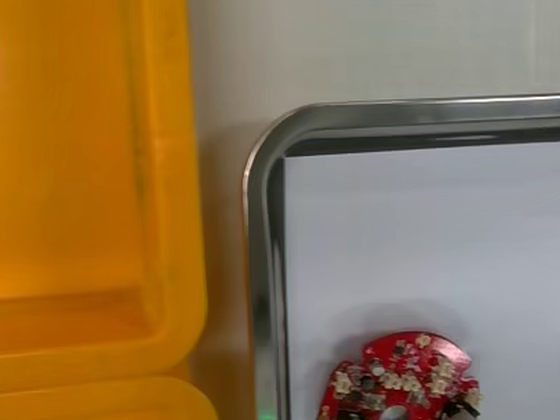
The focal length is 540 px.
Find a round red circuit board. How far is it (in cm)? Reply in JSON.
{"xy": [396, 398], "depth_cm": 29.8}
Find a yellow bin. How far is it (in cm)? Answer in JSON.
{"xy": [51, 189], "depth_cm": 26.0}
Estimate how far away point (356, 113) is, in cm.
24.9
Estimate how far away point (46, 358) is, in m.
0.21
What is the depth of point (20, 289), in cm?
26.5
